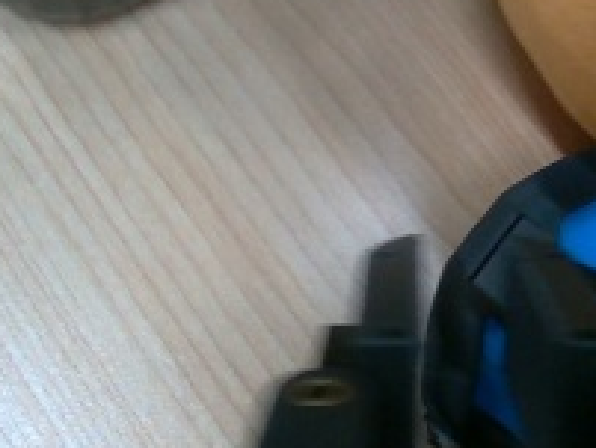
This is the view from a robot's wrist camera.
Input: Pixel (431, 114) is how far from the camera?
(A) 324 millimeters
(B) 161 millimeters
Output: (B)
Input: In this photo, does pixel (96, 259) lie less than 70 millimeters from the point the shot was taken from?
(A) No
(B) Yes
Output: (A)
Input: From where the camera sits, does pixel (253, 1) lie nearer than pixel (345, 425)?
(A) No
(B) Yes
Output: (A)
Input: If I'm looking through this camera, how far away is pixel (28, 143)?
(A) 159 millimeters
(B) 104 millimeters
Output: (A)
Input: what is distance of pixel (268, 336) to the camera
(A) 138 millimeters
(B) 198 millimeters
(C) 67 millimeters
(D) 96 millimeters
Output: (A)
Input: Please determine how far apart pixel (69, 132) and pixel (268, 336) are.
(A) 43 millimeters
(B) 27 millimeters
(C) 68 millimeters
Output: (C)
